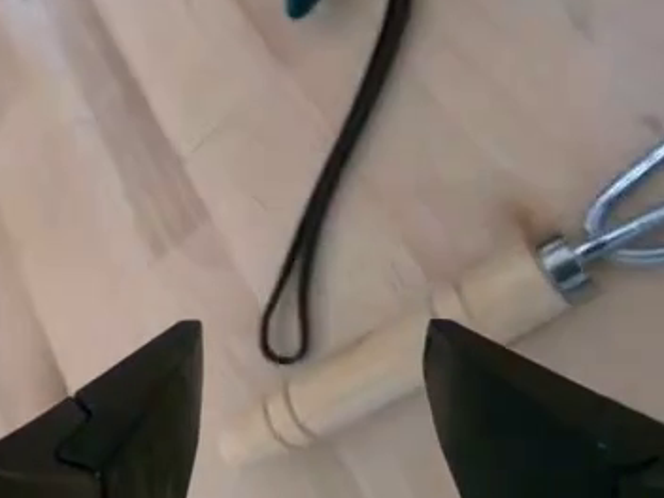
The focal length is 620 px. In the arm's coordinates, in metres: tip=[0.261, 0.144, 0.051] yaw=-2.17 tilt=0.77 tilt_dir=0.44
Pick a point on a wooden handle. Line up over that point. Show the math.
Wooden handle: pixel (502, 300)
Going straight down, the gripper lands at: (429, 319)
Gap right in the picture ≈ 0.017 m
Gap up in the picture ≈ 0.005 m
Picture right, in the arm's axes = (cos(yaw), sin(yaw)) = (cos(-2.17), sin(-2.17)) = (-0.564, -0.826)
Picture up, in the arm's axes = (-sin(yaw), cos(yaw)) = (0.826, -0.564)
Move = gap right * picture right + gap up * picture up = 0.017 * (-0.564, -0.826) + 0.005 * (0.826, -0.564) = (-0.005, -0.017) m
Goal = tip + move = (0.261, 0.144) + (-0.005, -0.017) = (0.256, 0.127) m
Length of the move = sqrt((-0.005)^2 + (-0.017)^2) = 0.018 m
Lined up to begin with (within 0.02 m)? 0.018 < 0.02, so yes
